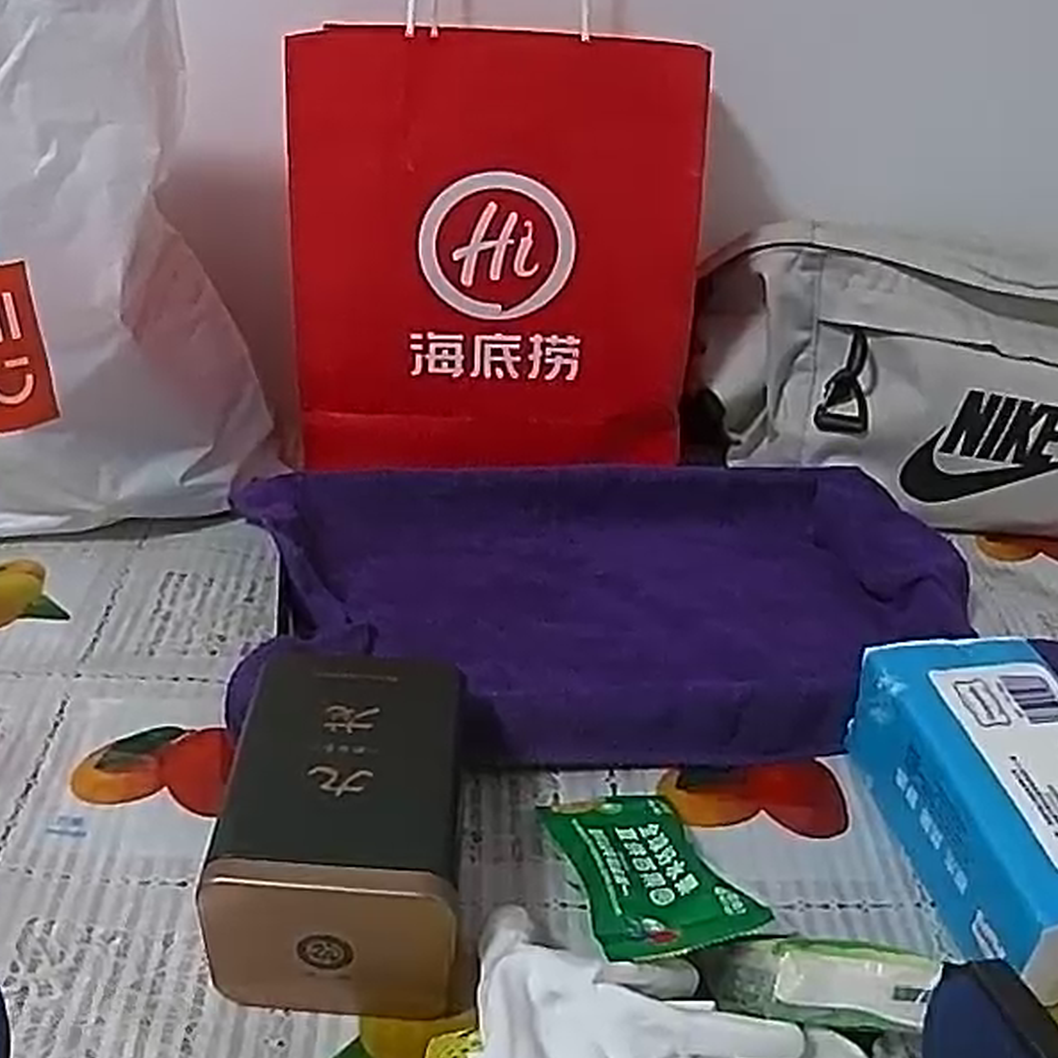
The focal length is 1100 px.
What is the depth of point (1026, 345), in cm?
60.7
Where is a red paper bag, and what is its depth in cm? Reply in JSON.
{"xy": [498, 254], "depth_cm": 57.7}
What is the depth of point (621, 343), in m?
0.608
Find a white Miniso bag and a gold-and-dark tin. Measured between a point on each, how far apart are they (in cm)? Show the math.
White Miniso bag: at (4, 288), depth ≈ 48.6 cm
Gold-and-dark tin: at (336, 835), depth ≈ 34.1 cm
Difference in the image plane ≈ 30.2 cm
Depth difference = 48.6 − 34.1 = 14.5 cm
Distance = √(difference in the image plane² + depth difference²) = √(30.2² + 14.5²) = 33.5 cm
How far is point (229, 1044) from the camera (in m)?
0.344
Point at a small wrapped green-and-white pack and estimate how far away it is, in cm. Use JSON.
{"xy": [818, 975], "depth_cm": 29.9}
